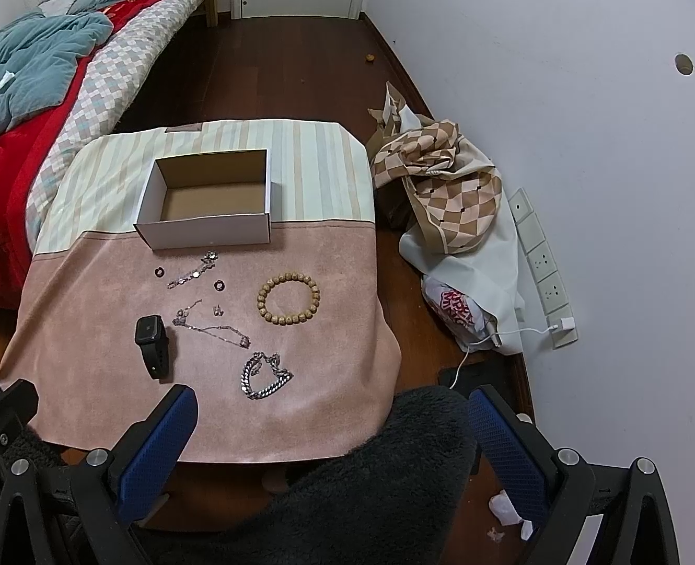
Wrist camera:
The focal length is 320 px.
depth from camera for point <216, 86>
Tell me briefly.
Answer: 124.2 centimeters from the camera.
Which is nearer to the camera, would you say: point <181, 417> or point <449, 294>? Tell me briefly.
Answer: Point <181, 417> is nearer the lens.
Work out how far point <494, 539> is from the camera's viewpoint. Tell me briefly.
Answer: It's about 71.3 centimeters away.
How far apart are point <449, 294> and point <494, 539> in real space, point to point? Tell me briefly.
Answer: Close to 82.8 centimeters.
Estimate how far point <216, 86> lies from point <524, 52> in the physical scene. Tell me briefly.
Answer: Roughly 130.7 centimeters.
